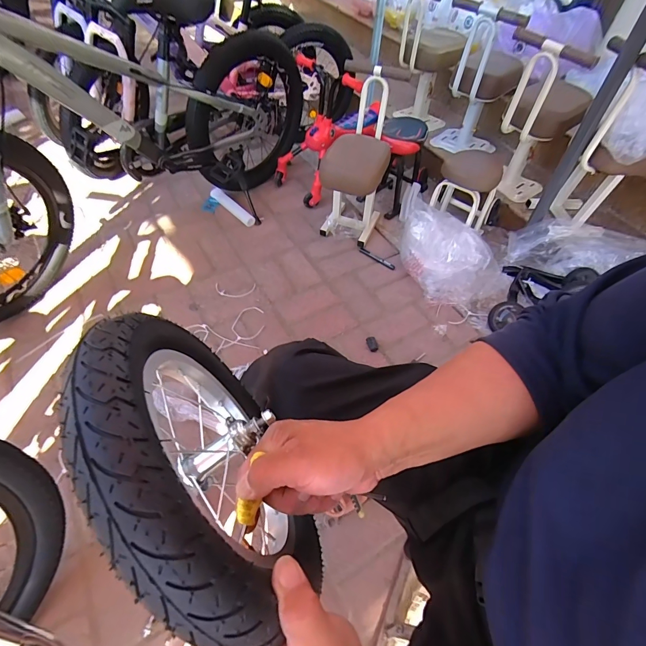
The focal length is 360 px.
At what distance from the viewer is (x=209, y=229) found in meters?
1.302

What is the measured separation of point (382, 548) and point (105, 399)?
715 millimetres

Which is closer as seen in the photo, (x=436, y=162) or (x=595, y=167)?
(x=595, y=167)

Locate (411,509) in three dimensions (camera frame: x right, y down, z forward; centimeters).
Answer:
(10.9, 22.9, 43.9)

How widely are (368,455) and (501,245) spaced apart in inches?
47.61

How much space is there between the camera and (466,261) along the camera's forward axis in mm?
1109

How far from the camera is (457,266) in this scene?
3.649 ft

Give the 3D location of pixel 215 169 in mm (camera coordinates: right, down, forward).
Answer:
(-342, -488, 1135)

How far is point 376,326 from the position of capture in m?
1.062

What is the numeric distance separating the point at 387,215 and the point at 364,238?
168 millimetres

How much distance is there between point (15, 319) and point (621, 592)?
4.373ft

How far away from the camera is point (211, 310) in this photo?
41.98 inches

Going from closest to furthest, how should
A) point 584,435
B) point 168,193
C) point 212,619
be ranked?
point 212,619, point 584,435, point 168,193

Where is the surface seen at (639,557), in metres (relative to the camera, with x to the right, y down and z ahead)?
(0.176, 0.130, 0.199)

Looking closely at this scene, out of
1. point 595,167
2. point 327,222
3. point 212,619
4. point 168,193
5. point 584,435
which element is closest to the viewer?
point 212,619

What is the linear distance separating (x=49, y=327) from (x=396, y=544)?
105.5cm

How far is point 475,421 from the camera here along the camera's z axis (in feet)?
1.041

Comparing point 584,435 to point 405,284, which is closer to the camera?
point 584,435

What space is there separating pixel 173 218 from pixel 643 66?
4.491 feet

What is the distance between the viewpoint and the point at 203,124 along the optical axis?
113.8cm

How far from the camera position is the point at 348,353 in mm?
992

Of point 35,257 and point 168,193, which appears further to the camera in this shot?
point 168,193

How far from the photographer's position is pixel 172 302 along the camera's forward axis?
3.531ft
